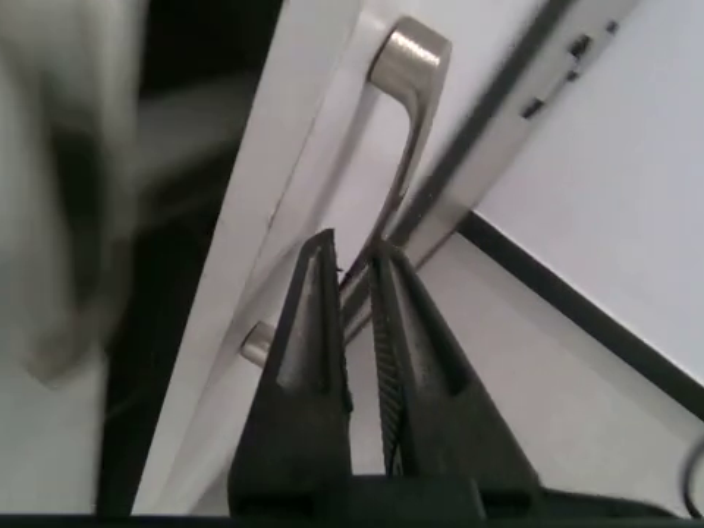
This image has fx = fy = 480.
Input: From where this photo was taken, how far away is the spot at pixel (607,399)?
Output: That's 103.6 centimetres.
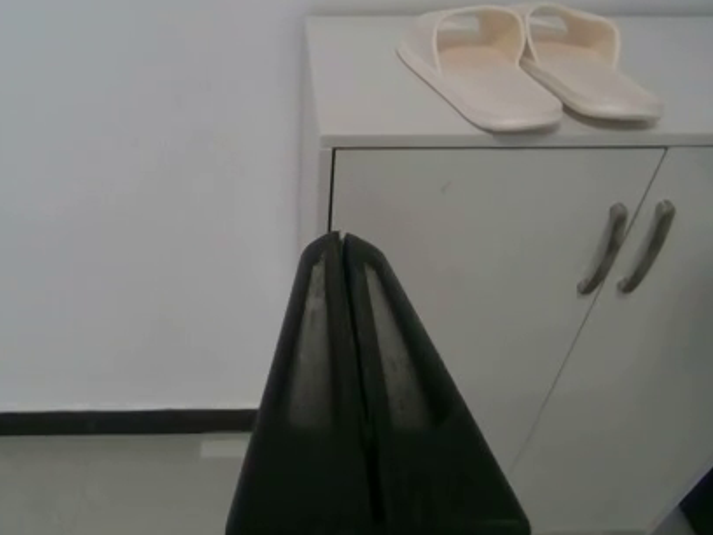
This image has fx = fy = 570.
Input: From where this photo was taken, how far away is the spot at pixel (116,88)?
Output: That's 57.5 centimetres.
